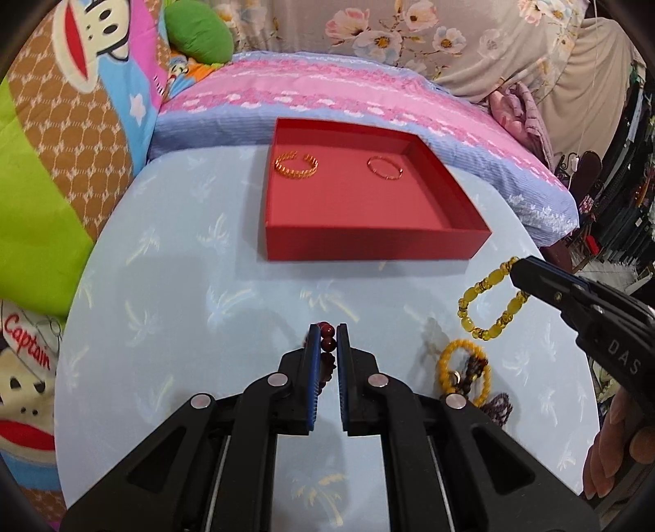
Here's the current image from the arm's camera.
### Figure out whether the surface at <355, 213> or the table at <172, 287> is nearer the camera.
The table at <172, 287>, by the look of it.

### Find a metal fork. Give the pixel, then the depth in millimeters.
No metal fork in view, so I can't say.

